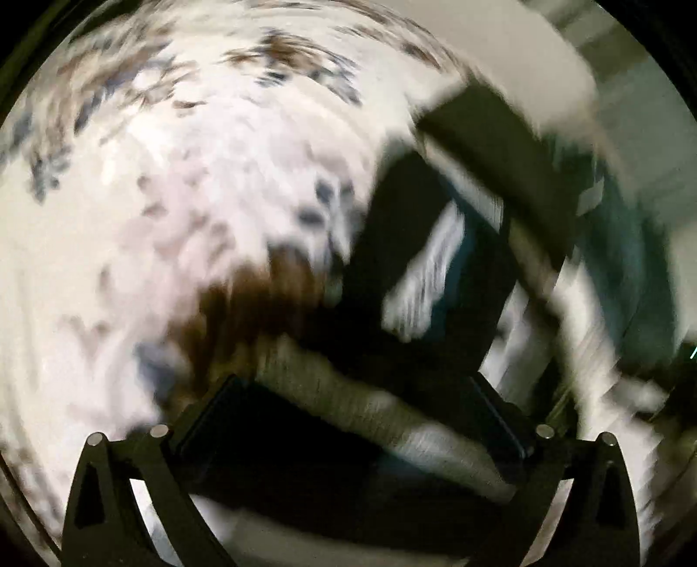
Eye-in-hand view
Which object lies further away from the lens, pixel (x=504, y=321) or pixel (x=152, y=333)?
Out of pixel (x=504, y=321) and pixel (x=152, y=333), the one further from the camera is pixel (x=504, y=321).
quick q: pixel (x=504, y=198) farther from cam than pixel (x=253, y=381)?
yes
If you measured from the camera, would pixel (x=229, y=237) or pixel (x=451, y=180) be closer?
Comparing pixel (x=229, y=237) and pixel (x=451, y=180), the smaller distance from the camera belongs to pixel (x=229, y=237).
Give the depth of pixel (x=316, y=392) relative to the camera.
The picture puts pixel (x=316, y=392) at a depth of 15 cm.
